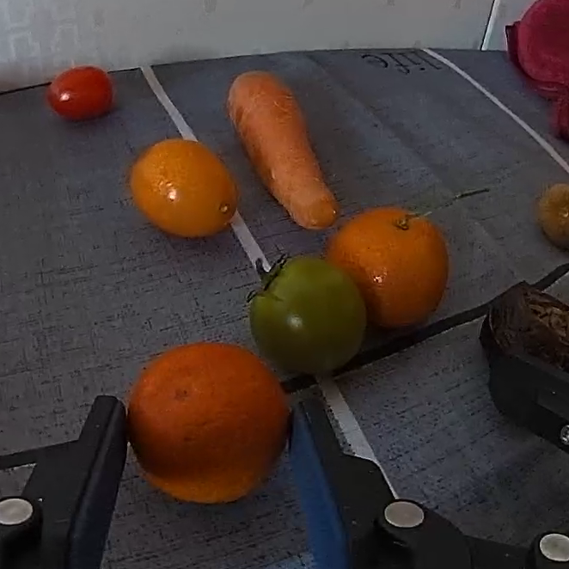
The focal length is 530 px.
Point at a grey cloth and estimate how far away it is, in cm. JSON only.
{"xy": [36, 276], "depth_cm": 17.6}
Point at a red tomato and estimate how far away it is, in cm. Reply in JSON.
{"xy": [81, 90], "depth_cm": 23.1}
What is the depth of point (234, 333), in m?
0.163
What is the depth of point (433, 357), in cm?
15.7
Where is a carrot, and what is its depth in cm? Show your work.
Location: (278, 146)
Endpoints: (251, 165), (310, 141)
Size in the image = √((310 − 251)² + (165 − 141)²) = 64 px
Real size ≈ 2.5 cm
Distance = focal length × real size ÷ size in the image = 530 × 2.5 ÷ 64 = 20.7 cm
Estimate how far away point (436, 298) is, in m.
0.153
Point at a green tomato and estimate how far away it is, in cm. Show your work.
Location: (308, 313)
Endpoints: (306, 254), (306, 374)
Size in the image = 374 − 254 = 120 px
Real size ≈ 3.3 cm
Distance = focal length × real size ÷ size in the image = 530 × 3.3 ÷ 120 = 14.6 cm
